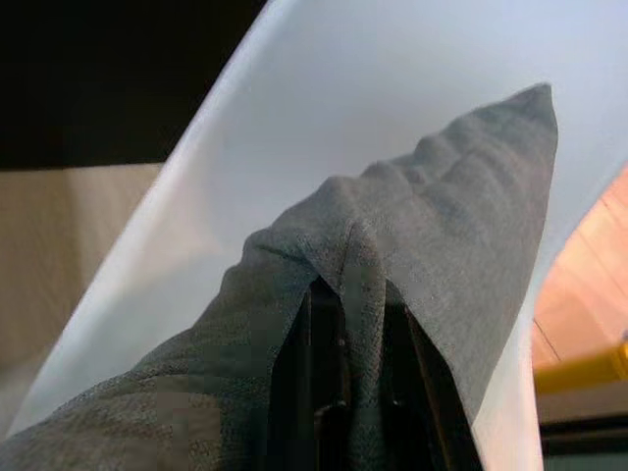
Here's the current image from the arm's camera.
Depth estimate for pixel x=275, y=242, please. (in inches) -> 4.9 in
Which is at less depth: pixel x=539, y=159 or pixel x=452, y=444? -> pixel x=452, y=444
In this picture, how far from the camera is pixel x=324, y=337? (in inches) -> 3.0 in
